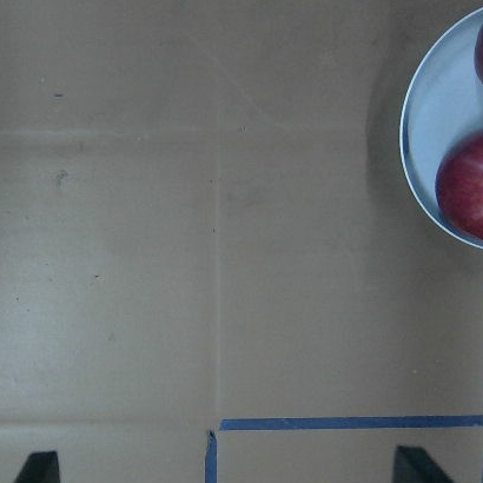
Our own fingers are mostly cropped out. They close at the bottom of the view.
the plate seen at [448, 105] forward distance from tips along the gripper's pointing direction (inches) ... 10.5
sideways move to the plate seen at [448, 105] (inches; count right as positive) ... 7.3
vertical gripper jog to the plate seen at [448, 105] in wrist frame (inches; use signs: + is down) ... -6.0
